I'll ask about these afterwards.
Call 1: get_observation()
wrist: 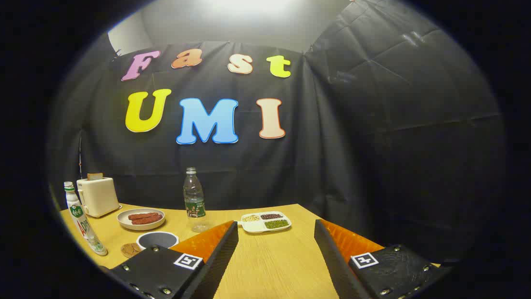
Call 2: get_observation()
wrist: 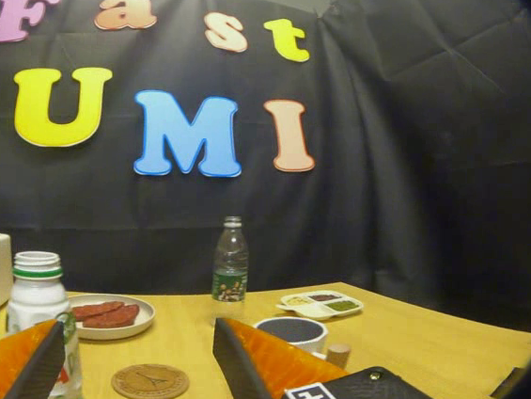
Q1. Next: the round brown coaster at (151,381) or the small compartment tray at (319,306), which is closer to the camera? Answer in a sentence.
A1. It looks like the round brown coaster is nearer.

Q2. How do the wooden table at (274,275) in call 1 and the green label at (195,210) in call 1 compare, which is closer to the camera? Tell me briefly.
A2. The wooden table.

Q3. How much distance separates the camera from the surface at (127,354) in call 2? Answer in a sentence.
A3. It's roughly 12.9 inches from the lens.

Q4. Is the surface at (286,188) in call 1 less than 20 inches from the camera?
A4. nope

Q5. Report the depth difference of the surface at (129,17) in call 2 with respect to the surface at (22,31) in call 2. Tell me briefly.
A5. 9.0 inches farther.

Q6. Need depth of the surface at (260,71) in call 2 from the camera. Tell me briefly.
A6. Depth: 44.4 inches.

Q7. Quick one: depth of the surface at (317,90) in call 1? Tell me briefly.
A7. About 42.1 inches from the camera.

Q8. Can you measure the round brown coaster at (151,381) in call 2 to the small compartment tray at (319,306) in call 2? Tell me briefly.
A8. Looks like 15.7 inches.

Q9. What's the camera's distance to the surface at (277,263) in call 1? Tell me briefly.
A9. Around 9.2 inches.

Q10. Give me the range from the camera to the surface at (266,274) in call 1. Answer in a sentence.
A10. It's roughly 7.7 inches from the lens.

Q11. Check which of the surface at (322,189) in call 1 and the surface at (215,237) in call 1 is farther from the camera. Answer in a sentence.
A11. The surface at (322,189) in call 1 sits farther back.

